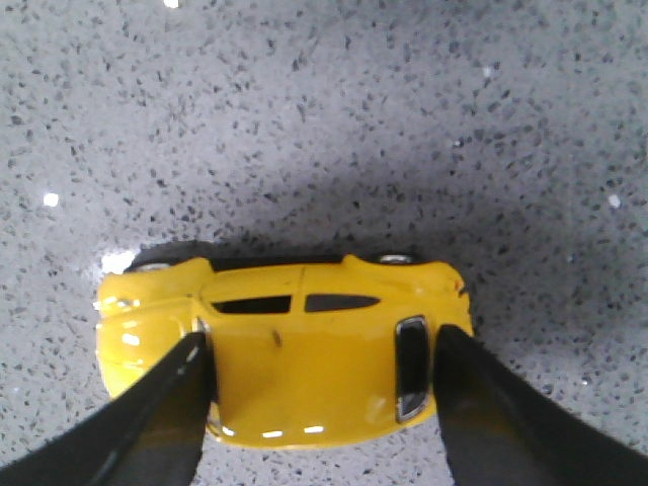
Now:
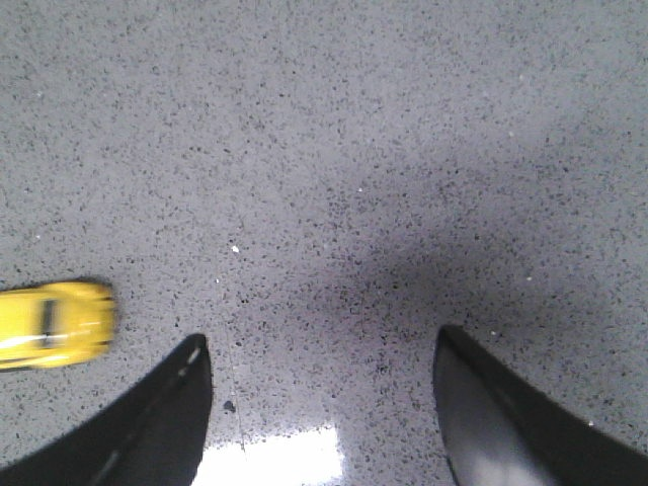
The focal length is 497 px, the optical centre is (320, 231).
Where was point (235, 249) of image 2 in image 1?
[621, 201]
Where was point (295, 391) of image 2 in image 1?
out of view
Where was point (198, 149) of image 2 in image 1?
out of view
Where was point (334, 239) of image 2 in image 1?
out of view
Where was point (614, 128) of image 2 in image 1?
out of view
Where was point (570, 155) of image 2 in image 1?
out of view
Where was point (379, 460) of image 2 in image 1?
out of view
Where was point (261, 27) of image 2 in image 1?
out of view
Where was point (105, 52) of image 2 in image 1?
out of view
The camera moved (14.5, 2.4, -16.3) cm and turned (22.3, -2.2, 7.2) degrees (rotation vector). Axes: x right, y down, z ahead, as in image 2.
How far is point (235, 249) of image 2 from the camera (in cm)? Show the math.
Match in image 1: (621, 201)
Lens distortion: small
Without the rotation = (621, 201) rotated by (-22.3, 2.2, -7.2) degrees = (666, 359)
Shift in x = 666 - 235 = 431 px
Pixels from centre = 666 - 320 = 346 px
Depth = (focal length * move right - pixels from centre * move ahead) / shift = (497 * 14.5 - 346 * (-16.3)) / 431 = (7206.5 - (-5639.8)) / 431 = 12846.3 / 431 = 29.8 cm
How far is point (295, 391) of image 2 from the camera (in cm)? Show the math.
Match in image 1: out of view, so can't triangulate
Estimated depth: about 28.1 cm
